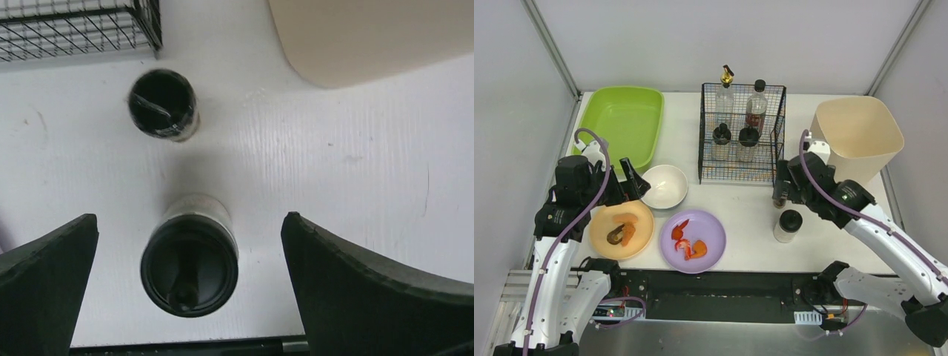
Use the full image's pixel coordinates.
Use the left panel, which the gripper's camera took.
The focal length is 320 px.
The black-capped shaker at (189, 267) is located 4.8 centimeters from the end effector's fingertips.
